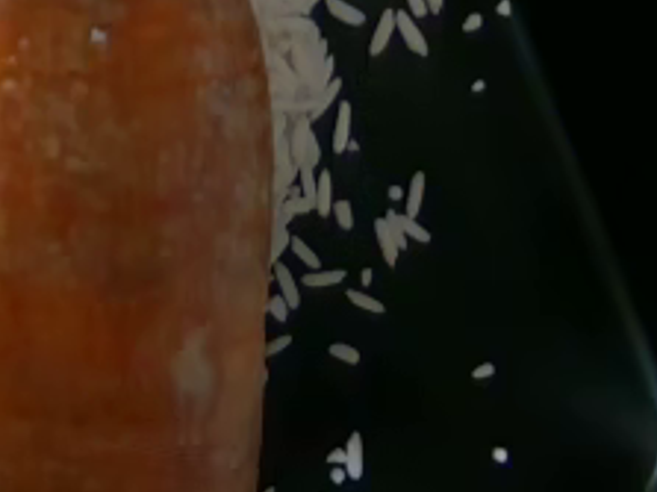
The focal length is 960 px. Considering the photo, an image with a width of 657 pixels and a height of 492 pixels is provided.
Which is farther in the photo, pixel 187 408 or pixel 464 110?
pixel 464 110

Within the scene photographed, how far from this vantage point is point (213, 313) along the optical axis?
0.077 m

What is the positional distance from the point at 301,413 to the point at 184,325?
6.7 centimetres

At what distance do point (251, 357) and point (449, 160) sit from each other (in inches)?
2.75

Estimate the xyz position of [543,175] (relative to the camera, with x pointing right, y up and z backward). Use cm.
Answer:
(3.1, 1.1, -15.3)

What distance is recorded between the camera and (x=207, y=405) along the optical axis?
0.078 m

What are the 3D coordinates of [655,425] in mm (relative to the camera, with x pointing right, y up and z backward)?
(52, -29, -174)

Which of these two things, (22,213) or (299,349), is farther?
(299,349)

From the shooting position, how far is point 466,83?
144 millimetres

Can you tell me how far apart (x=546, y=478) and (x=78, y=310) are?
11.1 centimetres

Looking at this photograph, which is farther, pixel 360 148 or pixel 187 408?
pixel 360 148

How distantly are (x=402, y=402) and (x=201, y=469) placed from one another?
73 millimetres

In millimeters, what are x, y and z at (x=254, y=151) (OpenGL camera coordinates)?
(-6, 8, -80)

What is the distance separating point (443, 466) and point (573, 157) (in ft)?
0.165

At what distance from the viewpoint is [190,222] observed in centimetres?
7.4

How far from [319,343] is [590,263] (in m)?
0.048

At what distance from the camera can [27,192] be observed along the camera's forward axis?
7.1 centimetres

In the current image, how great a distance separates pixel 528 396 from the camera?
0.160 metres

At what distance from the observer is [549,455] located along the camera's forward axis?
6.45 inches

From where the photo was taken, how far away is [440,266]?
0.147 meters

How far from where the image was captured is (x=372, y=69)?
135 millimetres
